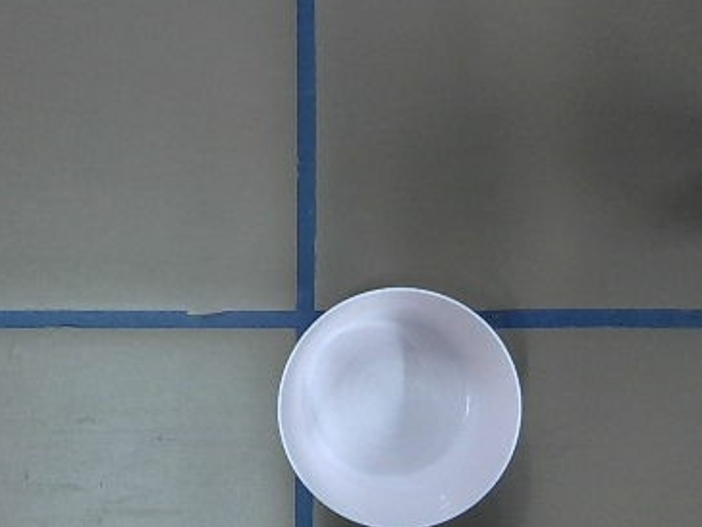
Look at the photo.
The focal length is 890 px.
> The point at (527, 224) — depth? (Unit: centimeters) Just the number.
49.1
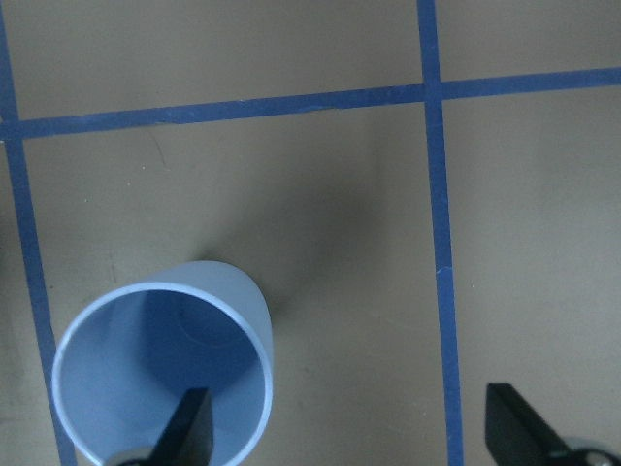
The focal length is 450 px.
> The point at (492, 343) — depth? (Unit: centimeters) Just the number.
27.1
